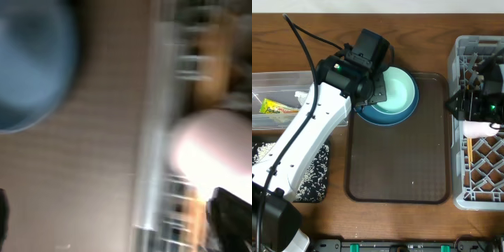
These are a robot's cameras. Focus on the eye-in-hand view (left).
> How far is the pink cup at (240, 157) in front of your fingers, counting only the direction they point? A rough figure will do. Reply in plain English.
55 mm ahead.
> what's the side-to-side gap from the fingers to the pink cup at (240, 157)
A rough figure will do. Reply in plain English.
That's 89 mm to the right.
